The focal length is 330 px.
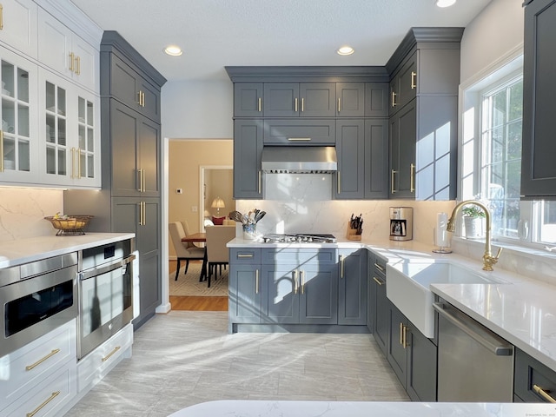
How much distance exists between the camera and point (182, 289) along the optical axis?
5.00 meters

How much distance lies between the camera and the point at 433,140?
112 inches

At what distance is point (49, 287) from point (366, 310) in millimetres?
2656

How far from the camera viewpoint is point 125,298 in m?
2.77

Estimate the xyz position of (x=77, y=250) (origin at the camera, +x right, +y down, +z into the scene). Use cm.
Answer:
(-128, 27, 213)

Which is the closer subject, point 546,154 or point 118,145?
point 546,154

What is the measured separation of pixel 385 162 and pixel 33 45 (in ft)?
10.4

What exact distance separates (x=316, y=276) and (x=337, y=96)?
75.4 inches

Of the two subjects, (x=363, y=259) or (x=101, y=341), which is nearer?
(x=101, y=341)

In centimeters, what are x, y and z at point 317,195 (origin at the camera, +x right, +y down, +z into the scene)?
(46, -16, 387)

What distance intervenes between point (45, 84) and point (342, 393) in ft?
9.61

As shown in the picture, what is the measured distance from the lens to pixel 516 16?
210 centimetres

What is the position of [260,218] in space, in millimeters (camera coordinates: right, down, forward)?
(-198, 111, 3713)

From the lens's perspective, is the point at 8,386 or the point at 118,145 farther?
the point at 118,145

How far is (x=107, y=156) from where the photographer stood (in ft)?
9.34

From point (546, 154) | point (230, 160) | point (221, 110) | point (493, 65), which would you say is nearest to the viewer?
point (546, 154)

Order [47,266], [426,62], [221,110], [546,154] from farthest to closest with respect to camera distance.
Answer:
[221,110]
[426,62]
[47,266]
[546,154]

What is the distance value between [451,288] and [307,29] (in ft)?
7.36

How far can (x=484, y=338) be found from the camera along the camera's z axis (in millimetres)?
1232

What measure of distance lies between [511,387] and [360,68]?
3190 mm

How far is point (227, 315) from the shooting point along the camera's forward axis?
3.87 meters

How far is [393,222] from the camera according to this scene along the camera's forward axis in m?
3.62

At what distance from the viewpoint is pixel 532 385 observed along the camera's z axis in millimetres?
1031
